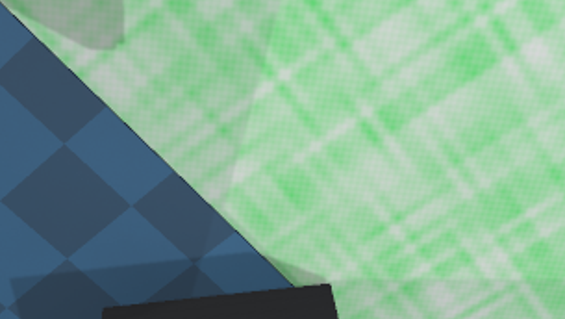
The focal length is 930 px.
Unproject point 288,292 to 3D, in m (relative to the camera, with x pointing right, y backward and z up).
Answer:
(0.002, -0.265, -0.038)

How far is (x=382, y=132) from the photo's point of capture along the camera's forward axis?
9.83 inches

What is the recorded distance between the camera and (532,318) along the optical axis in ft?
0.924

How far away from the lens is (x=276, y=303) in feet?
0.855

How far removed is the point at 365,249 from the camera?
26.6cm

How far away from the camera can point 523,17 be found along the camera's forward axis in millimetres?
239

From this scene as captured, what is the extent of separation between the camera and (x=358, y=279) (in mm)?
270

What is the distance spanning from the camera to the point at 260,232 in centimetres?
26.0

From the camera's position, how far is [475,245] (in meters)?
0.268

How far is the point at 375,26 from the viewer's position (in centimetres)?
23.6
